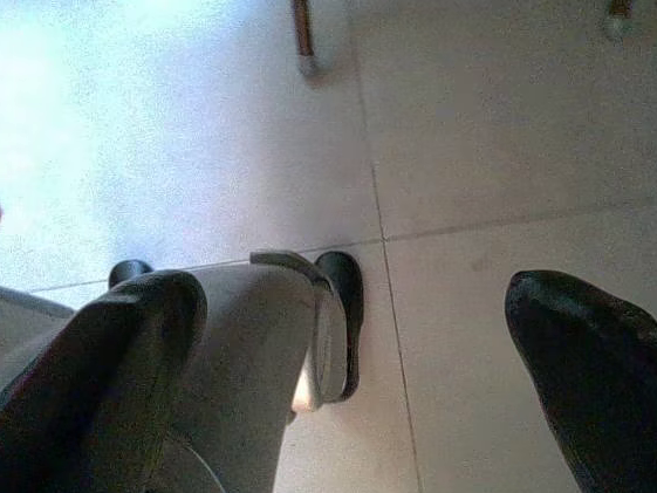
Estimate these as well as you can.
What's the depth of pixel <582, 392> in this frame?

7.4 cm.

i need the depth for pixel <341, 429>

61.0 cm.

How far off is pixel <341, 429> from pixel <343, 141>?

37.2 cm.

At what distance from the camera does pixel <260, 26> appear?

61.7 cm.

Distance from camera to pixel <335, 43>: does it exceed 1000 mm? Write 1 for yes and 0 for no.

0

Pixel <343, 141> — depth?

60.8 cm.

